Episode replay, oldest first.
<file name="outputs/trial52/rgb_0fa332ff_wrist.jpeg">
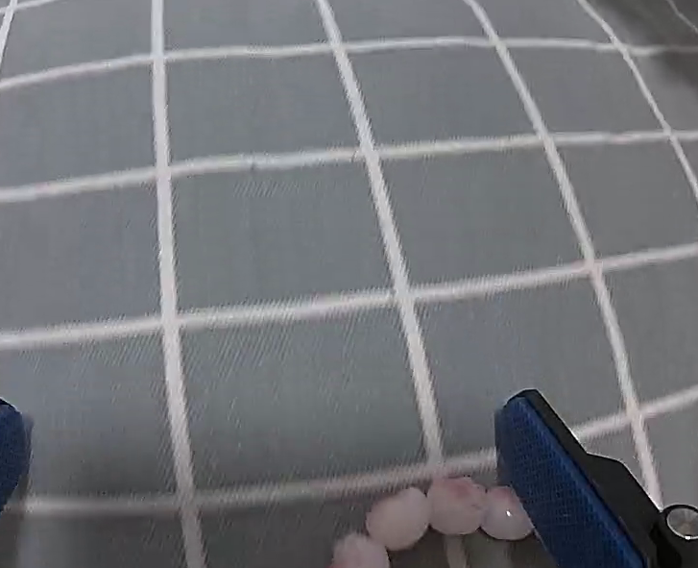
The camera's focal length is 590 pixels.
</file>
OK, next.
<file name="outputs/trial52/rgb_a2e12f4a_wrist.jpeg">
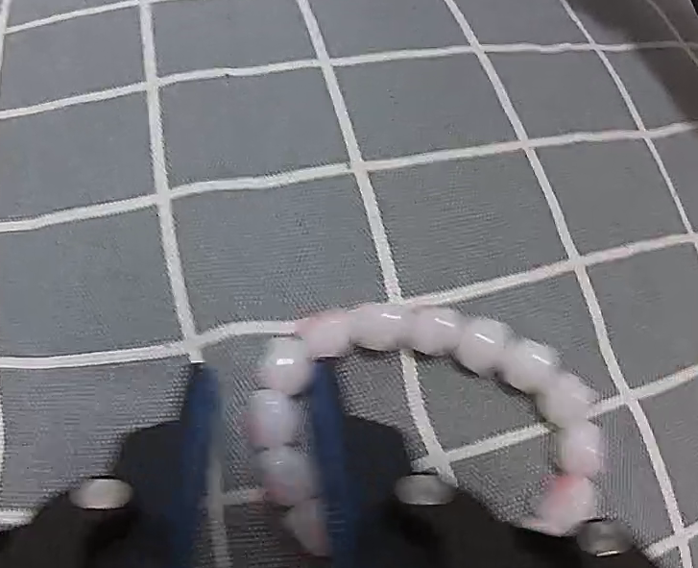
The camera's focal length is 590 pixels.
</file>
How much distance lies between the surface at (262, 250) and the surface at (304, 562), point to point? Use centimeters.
7.1 centimetres
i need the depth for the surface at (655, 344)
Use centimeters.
14.1 centimetres
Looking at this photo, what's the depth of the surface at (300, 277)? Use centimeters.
13.6 centimetres
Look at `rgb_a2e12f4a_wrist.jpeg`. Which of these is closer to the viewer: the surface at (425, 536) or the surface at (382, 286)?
the surface at (425, 536)
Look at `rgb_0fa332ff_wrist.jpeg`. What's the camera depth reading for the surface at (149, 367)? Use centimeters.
11.7 centimetres
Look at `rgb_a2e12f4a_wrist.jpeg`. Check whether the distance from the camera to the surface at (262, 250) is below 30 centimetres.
yes
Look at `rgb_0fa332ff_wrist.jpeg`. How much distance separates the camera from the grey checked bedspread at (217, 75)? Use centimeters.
14.9 centimetres
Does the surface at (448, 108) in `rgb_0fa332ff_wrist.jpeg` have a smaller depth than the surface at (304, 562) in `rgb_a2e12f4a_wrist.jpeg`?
no
